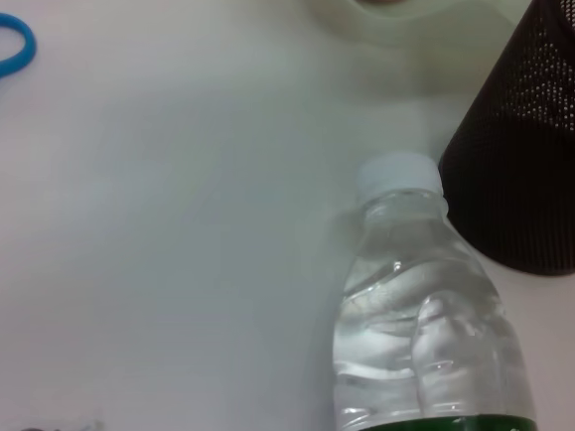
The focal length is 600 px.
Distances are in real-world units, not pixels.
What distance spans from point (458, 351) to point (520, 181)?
76mm

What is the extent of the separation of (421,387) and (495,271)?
96 mm

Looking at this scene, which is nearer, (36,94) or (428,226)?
(428,226)

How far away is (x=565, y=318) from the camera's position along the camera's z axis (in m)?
0.241

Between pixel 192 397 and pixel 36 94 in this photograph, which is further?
pixel 36 94

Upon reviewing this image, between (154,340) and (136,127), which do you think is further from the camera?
(136,127)

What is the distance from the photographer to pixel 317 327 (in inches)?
8.91

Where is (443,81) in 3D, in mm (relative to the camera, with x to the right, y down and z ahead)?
(77, -66, 298)

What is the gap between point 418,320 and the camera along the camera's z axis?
17.9 cm

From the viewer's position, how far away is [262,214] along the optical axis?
0.815 ft

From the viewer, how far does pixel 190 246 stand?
0.777 feet

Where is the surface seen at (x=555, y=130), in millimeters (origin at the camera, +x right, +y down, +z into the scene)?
(85, -27, 192)

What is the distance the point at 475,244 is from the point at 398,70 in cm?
10.0

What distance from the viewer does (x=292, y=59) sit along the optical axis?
0.967ft

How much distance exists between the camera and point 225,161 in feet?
0.852

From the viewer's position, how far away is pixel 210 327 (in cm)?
22.1

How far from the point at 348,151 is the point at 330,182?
0.019 m
